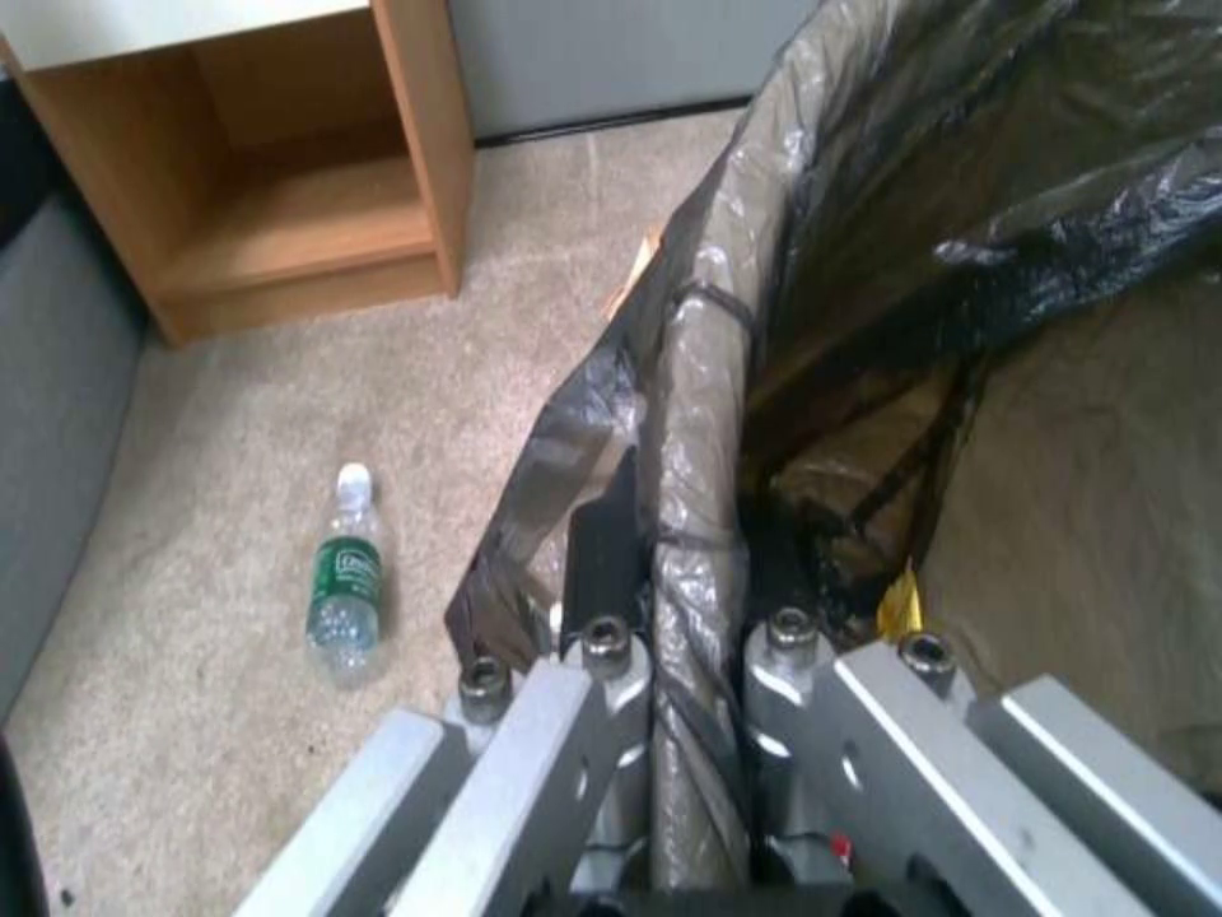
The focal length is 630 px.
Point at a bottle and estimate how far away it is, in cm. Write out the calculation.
Location: (341, 625)
Opposite edges: (315, 573), (381, 577)
Size in the image = sqrt((381 - 315)^2 + (577 - 573)^2) = 66 px
True size ≈ 6.0 cm
Depth = focal length * true size / size in the image = 630 * 6.0 / 66 = 57.3 cm
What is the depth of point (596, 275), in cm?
83.5
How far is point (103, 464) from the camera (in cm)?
72.9
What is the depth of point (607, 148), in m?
1.01
